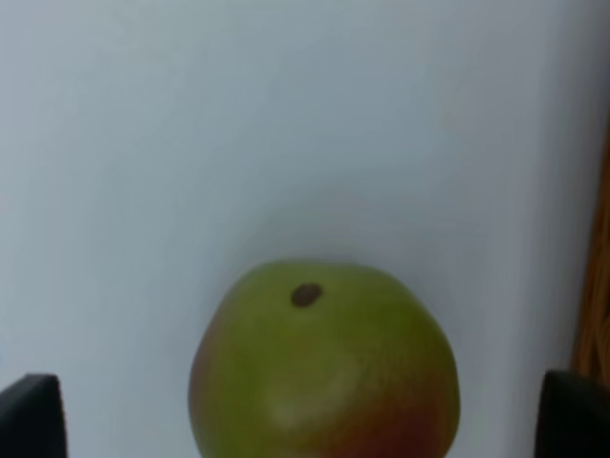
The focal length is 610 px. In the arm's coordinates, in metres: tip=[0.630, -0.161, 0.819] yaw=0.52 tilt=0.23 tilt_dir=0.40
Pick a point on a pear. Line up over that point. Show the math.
Pear: pixel (324, 376)
Going straight down, the gripper lands at: (275, 332)
Gap right in the image ≈ 0.009 m
Gap up in the image ≈ -0.006 m
Image right, in the arm's axes = (cos(yaw), sin(yaw)) = (cos(0.52), sin(0.52)) = (0.868, 0.497)
Image up, in the arm's axes = (-sin(yaw), cos(yaw)) = (-0.497, 0.868)
Move = gap right × image right + gap up × image up = 0.009 × (0.868, 0.497) + (-0.006) × (-0.497, 0.868) = (0.011, -0.001) m
New position = tip + move = (0.630, -0.161) + (0.011, -0.001) = (0.641, -0.162) m
Distance to move = √(0.011² + (-0.001)²) = 0.011 m
Lined up before moving (within 0.02 m)? 0.011 < 0.02, so yes
